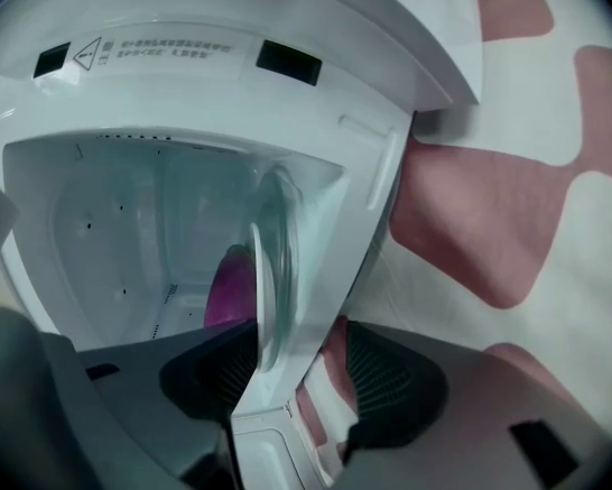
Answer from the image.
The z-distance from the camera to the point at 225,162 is 25 cm.
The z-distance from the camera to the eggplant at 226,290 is 14 cm.
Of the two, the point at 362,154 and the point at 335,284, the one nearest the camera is the point at 362,154.
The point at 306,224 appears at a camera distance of 10 cm.
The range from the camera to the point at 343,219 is 8 cm.
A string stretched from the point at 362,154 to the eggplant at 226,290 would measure 14 cm.
